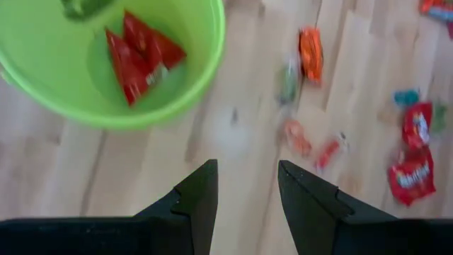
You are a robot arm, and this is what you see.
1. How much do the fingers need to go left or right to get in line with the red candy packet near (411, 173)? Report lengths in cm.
right: 26.7
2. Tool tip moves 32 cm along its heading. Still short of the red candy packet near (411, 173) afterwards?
no
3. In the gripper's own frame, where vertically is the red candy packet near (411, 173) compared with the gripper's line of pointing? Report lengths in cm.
down: 12.4
